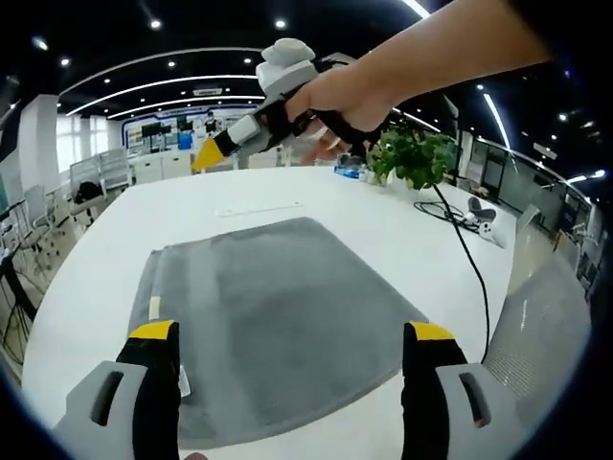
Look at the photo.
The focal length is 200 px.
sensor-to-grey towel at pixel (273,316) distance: 9.4 inches
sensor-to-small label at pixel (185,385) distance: 5.3 inches
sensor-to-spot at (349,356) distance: 7.6 inches
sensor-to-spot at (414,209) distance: 26.5 inches
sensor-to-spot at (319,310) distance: 9.9 inches
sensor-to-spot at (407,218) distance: 23.0 inches
